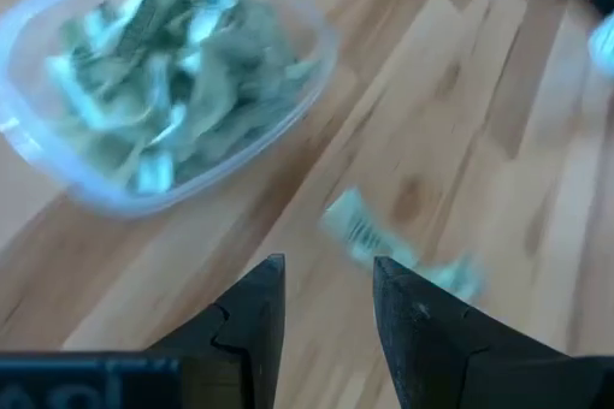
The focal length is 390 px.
In the gripper's forward direction, the gap from the tips to the pale green packet located at [348, 221] measures 107 mm.
The forward distance from the fingertips along the gripper's axis to the container located at [43, 147] is 38 mm.
From the hand's current position, the container located at [43, 147] is to the left.
The lateral correction needed for the pale green packet located at [348, 221] is to the right.
